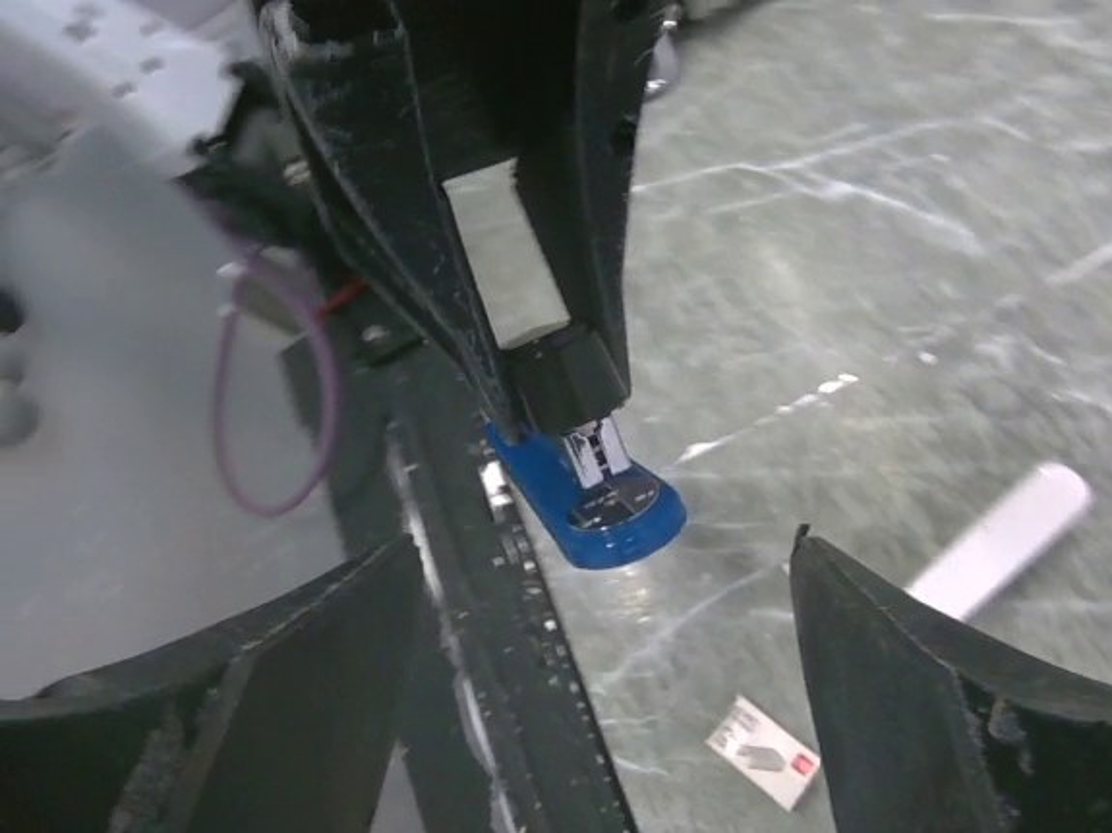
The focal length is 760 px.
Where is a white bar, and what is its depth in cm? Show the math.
Position in the image: (1025, 522)
Opposite edges: (980, 520), (1024, 568)
Size in the image = sqrt((1024 - 980)**2 + (568 - 520)**2) = 65 px
Actual size ~ 2.9 cm
Depth = focal length * actual size / size in the image = 760 * 2.9 / 65 = 33.9 cm
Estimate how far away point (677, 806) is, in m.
0.406
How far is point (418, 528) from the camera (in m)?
0.483
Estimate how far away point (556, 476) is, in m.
0.221
